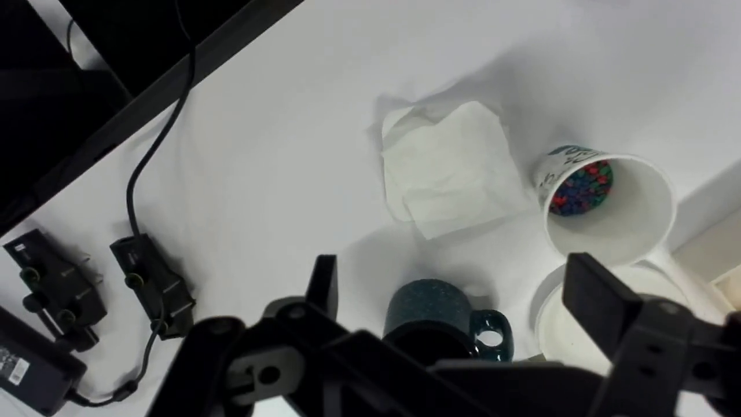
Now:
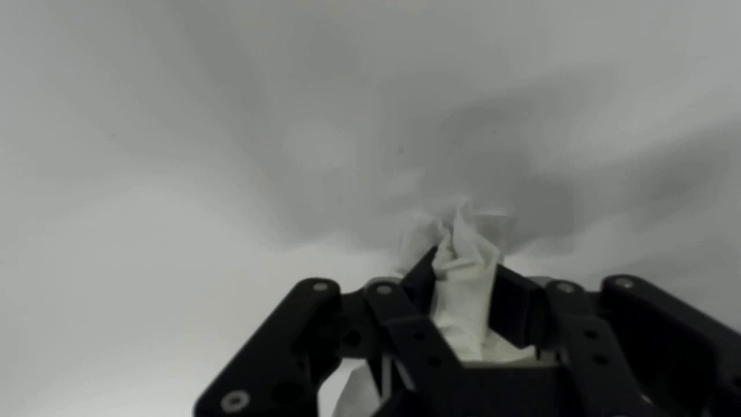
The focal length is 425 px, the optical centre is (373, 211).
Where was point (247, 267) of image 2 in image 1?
[347, 138]
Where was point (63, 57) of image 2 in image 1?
[273, 69]
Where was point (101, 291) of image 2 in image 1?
[293, 161]
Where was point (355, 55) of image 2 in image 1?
[373, 44]
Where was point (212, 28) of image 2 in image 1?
[322, 46]
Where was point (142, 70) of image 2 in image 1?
[300, 67]
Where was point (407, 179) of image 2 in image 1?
[401, 87]
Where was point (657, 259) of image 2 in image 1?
[509, 98]
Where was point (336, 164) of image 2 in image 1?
[374, 87]
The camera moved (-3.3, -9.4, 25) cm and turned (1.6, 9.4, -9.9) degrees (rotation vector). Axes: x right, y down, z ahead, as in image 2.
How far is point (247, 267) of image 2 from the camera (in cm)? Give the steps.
Same point in image 1: (347, 138)
Lens distortion: small
Corrected for the turn = (347, 138) rotated by (-1.6, -9.4, 9.9) degrees = (289, 139)
Parallax in y = 139 - 267 = -128 px
Pixels from centre = 139 - 211 = -72 px
Depth = (focal length * move down - pixels from centre * move ahead) / parallax = (425 * (-9.4) - (-72) * 25) / (-128) = (-3995 - (-1800)) / (-128) = -2195 / (-128) = 17.1 cm
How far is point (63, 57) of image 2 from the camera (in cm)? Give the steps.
Same point in image 1: (273, 69)
Lens distortion: small
Corrected for the turn = (273, 69) rotated by (-1.6, -9.4, 9.9) degrees = (224, 54)
Parallax in x = 224 - 63 = 161 px
Pixels from centre = 224 - 373 = -149 px
Depth = (focal length * move right - pixels from centre * move ahead) / parallax = (425 * (-3.3) - (-149) * 25) / 161 = (-1402.5 - (-3725)) / 161 = 2322.5 / 161 = 14.4 cm
